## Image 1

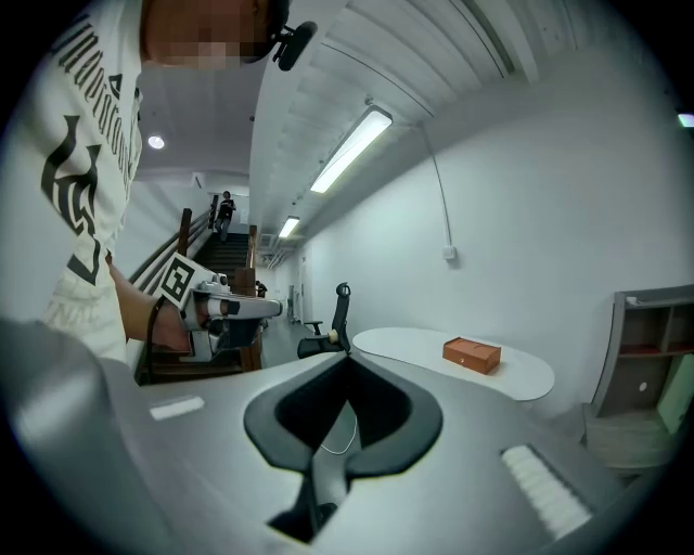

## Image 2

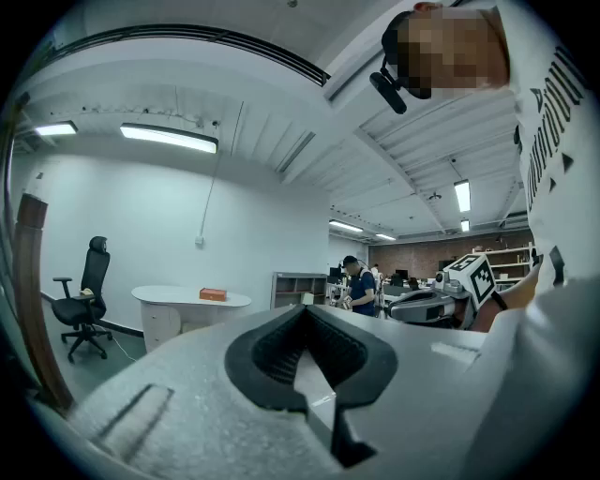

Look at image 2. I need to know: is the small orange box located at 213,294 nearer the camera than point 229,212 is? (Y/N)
Y
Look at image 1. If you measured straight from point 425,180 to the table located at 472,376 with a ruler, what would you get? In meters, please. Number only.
1.38
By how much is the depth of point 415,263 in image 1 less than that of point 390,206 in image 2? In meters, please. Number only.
1.56
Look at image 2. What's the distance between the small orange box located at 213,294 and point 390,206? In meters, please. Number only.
3.57
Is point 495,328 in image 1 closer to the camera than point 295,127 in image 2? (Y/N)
Y
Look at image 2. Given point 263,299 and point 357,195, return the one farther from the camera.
point 357,195
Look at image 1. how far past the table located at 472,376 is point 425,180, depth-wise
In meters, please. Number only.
0.68
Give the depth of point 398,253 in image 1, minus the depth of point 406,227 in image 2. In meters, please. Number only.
-2.60
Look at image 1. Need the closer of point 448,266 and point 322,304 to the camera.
point 448,266
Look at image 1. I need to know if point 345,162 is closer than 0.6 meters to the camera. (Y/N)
N
